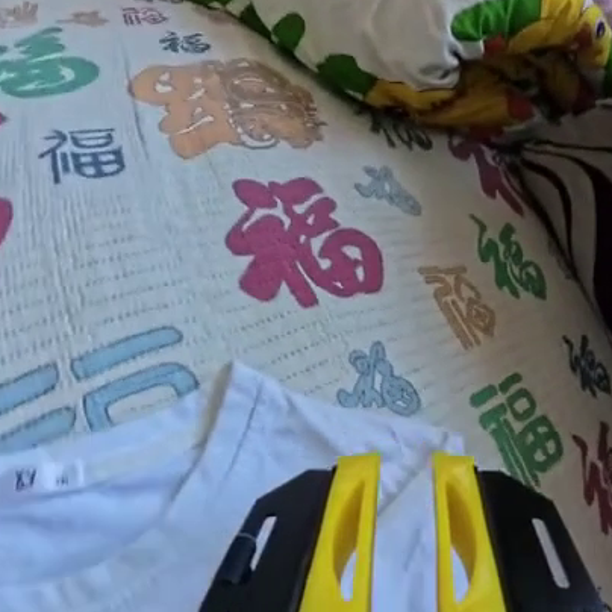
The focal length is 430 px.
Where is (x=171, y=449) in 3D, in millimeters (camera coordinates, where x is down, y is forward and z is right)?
(67, 204, -69)

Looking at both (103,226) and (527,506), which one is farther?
(103,226)

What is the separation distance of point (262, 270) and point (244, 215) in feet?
0.17

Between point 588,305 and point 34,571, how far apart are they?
1.948ft

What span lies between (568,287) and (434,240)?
0.22m

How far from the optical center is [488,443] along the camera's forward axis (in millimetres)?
284

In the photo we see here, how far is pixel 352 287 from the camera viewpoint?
31.7cm

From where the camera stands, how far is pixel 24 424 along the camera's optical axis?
0.615 feet

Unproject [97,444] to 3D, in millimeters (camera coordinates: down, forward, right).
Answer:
(60, 194, -105)

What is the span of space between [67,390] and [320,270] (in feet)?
0.60

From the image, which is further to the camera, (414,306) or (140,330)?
(414,306)

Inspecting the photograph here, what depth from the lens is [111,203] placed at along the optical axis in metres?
0.28

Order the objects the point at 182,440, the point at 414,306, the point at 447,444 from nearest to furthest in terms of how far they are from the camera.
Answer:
the point at 182,440
the point at 447,444
the point at 414,306

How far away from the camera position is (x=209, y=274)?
278mm

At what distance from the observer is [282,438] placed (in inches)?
8.78

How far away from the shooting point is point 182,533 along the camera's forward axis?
0.18 m

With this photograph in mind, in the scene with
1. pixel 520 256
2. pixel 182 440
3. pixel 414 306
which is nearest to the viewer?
pixel 182 440

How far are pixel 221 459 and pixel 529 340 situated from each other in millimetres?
314

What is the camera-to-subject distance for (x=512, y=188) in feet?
1.75

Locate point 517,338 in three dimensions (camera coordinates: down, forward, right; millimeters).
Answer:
(23, 370, 196)

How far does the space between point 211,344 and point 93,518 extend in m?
0.11

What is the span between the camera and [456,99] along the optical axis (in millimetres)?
479
